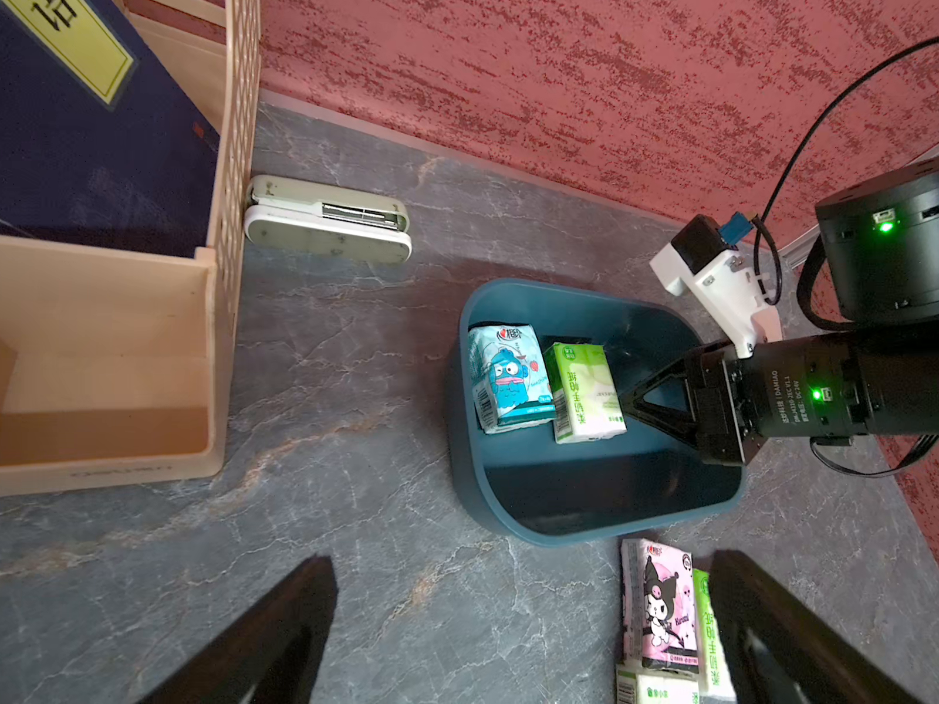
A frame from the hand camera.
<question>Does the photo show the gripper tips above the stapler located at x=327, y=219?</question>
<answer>no</answer>
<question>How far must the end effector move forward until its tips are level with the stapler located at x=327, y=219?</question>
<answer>21.5 cm</answer>
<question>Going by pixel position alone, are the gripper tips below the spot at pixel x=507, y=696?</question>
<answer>no</answer>
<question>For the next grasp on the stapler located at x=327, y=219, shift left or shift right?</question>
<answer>left</answer>
